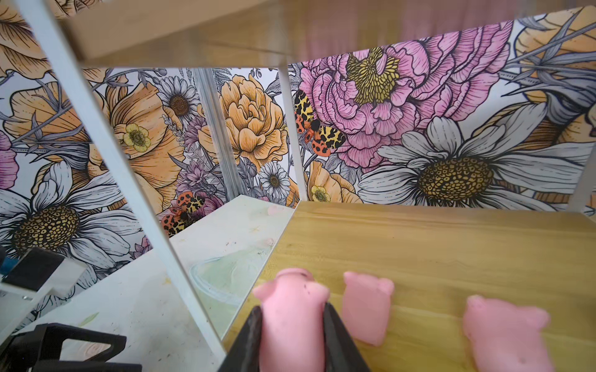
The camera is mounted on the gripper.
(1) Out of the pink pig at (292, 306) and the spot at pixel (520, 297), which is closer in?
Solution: The pink pig at (292, 306)
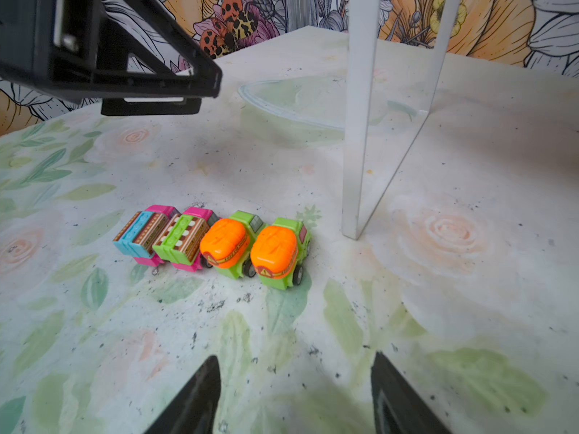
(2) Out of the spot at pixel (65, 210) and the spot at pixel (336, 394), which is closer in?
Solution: The spot at pixel (336, 394)
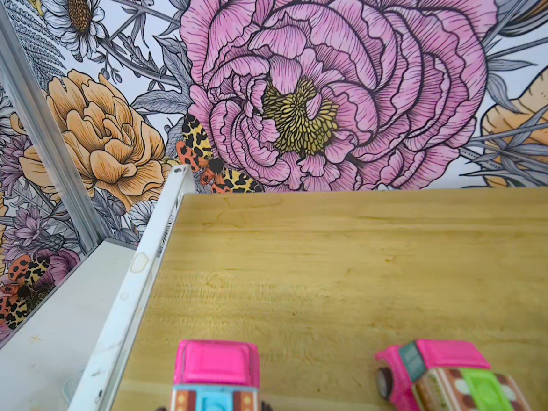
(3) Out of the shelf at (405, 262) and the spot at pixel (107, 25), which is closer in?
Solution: The shelf at (405, 262)
